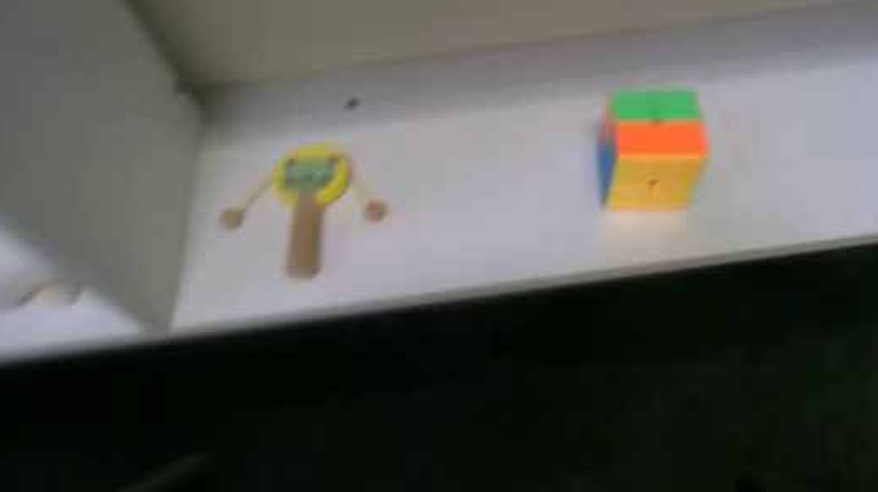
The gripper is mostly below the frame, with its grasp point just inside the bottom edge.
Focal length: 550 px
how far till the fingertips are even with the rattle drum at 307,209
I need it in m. 0.258m.
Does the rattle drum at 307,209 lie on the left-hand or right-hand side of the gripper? Left.
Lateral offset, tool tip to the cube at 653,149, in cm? 8.9cm to the right.
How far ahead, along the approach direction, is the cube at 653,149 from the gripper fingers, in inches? 9.2in.
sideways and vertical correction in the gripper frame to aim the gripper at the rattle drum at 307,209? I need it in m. 0.116m to the left, then 0.038m down.
